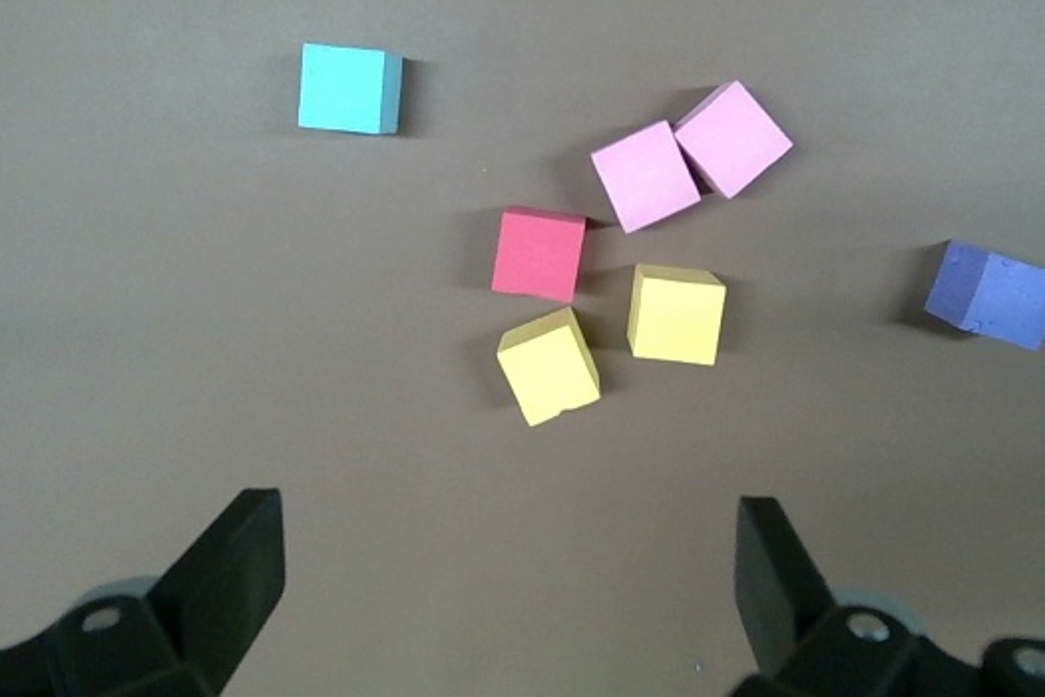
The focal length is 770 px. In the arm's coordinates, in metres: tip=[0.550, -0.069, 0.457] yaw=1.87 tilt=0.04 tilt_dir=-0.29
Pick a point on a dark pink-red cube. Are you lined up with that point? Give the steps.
Dark pink-red cube: at (542, 243)
Going straight down, the gripper lands at: (558, 261)
Gap right in the image ~ -0.010 m
Gap up in the image ~ 0.014 m
Image right, in the arm's axes = (cos(yaw), sin(yaw)) = (cos(1.87), sin(1.87)) = (-0.295, 0.956)
Image up, in the arm's axes = (-sin(yaw), cos(yaw)) = (-0.956, -0.295)
Move = gap right * image right + gap up * image up = -0.010 * (-0.295, 0.956) + 0.014 * (-0.956, -0.295) = (-0.010, -0.014) m
Goal = tip + move = (0.550, -0.069) + (-0.010, -0.014) = (0.540, -0.083) m
Distance to move = sqrt((-0.010)**2 + (-0.014)**2) = 0.017 m
Lined up (within 0.02 m)? 0.017 < 0.02, so yes
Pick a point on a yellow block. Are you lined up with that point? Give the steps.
Yellow block: at (546, 363)
Going straight down, the gripper lands at: (558, 261)
Gap right in the image ~ -0.010 m
Gap up in the image ~ -0.076 m
Image right, in the arm's axes = (cos(yaw), sin(yaw)) = (cos(1.87), sin(1.87)) = (-0.295, 0.956)
Image up, in the arm's axes = (-sin(yaw), cos(yaw)) = (-0.956, -0.295)
Move = gap right * image right + gap up * image up = -0.010 * (-0.295, 0.956) + (-0.076) * (-0.956, -0.295) = (0.076, 0.013) m
Goal = tip + move = (0.550, -0.069) + (0.076, 0.013) = (0.626, -0.056) m
Distance to move = sqrt(0.076**2 + 0.013**2) = 0.077 m
Lined up (within 0.02 m)? 0.077 >= 0.02, so no
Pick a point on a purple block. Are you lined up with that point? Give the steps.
Purple block: at (643, 174)
Going straight down, the gripper lands at: (558, 261)
Gap right in the image ~ 0.063 m
Gap up in the image ~ 0.063 m
Image right, in the arm's axes = (cos(yaw), sin(yaw)) = (cos(1.87), sin(1.87)) = (-0.295, 0.956)
Image up, in the arm's axes = (-sin(yaw), cos(yaw)) = (-0.956, -0.295)
Move = gap right * image right + gap up * image up = 0.063 * (-0.295, 0.956) + 0.063 * (-0.956, -0.295) = (-0.079, 0.042) m
Goal = tip + move = (0.550, -0.069) + (-0.079, 0.042) = (0.471, -0.027) m
Distance to move = sqrt((-0.079)**2 + 0.042**2) = 0.089 m
Lined up (within 0.02 m)? 0.089 >= 0.02, so no
